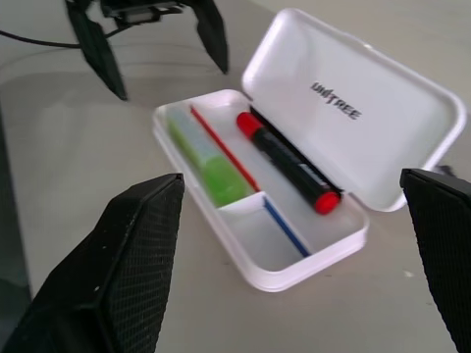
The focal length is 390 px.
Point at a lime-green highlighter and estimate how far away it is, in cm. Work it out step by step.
Pixel: (226, 186)
Endpoints: (192, 165), (217, 146)
Size in pixels = sqrt((217 - 192)^2 + (165 - 146)^2) = 31 px
Physical size ≈ 2.5 cm
Distance = focal length * physical size / size in pixels = 390 * 2.5 / 31 = 31.5 cm
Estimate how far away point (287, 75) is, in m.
0.341
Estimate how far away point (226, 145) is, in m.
0.341
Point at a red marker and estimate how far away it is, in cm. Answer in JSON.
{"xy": [318, 193], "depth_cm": 27.6}
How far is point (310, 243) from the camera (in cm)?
25.6
